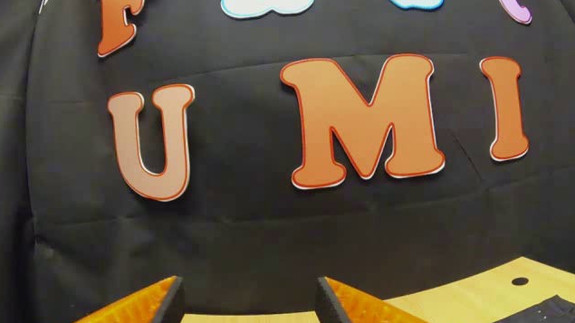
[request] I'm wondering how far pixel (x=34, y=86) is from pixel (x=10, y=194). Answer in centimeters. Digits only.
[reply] 37.7
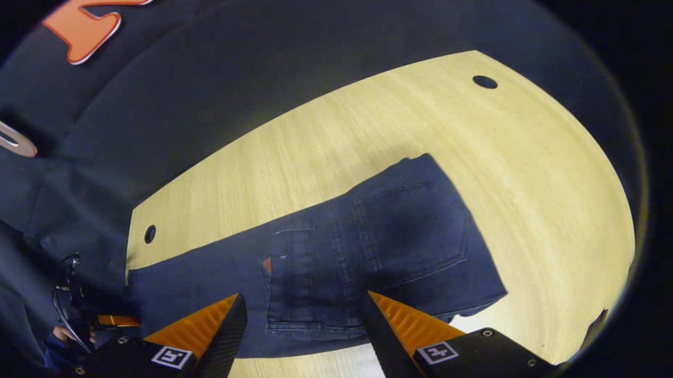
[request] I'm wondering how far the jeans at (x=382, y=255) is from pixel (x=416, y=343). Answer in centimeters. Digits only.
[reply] 14.1
